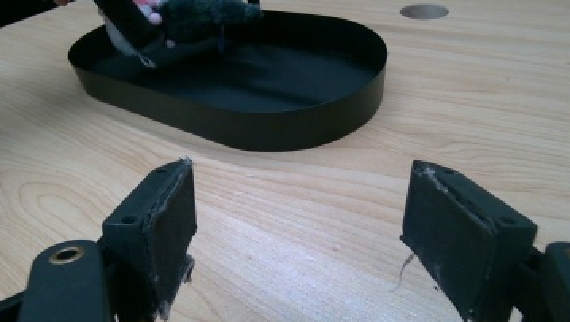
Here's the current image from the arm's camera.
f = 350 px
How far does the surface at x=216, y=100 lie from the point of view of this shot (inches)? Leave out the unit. 10.7
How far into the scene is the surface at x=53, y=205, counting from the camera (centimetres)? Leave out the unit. 20.0
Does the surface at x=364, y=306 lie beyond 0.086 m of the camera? yes
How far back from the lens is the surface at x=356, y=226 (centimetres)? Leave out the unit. 17.2
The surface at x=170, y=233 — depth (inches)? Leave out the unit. 3.1
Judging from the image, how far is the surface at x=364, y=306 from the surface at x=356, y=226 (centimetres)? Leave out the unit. 4.2
